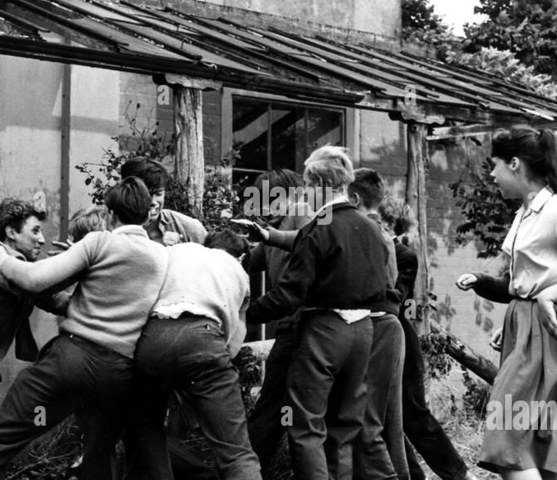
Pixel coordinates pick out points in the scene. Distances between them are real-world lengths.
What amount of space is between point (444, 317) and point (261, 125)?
8.24 feet

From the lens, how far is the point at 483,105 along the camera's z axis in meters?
9.82

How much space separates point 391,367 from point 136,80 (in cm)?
358

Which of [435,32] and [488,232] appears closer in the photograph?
[488,232]

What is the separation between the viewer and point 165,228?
6.85m

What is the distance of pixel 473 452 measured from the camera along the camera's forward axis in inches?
377

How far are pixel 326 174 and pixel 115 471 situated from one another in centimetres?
214

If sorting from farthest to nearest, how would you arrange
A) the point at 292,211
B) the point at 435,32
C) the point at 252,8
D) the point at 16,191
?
the point at 435,32 → the point at 252,8 → the point at 16,191 → the point at 292,211

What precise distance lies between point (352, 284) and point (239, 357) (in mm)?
1410

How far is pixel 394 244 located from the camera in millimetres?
7472

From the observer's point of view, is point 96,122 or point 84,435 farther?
point 96,122

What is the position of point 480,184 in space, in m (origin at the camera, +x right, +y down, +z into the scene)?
(1.87, -0.52, 11.96)

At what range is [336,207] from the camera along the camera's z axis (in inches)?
263

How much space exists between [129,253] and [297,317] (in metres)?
1.16

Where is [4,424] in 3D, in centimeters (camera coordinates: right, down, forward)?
(-125, 84, 591)

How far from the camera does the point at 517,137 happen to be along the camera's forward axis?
5.53 m

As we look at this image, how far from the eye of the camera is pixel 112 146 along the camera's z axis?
9.32m

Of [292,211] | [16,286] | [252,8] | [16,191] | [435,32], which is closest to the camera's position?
[16,286]

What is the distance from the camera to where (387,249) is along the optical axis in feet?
22.6

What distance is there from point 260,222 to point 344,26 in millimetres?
3507

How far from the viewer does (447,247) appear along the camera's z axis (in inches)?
468

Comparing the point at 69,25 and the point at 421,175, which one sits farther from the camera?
the point at 421,175

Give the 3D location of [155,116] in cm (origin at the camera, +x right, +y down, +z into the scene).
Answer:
(-92, -92, 970)
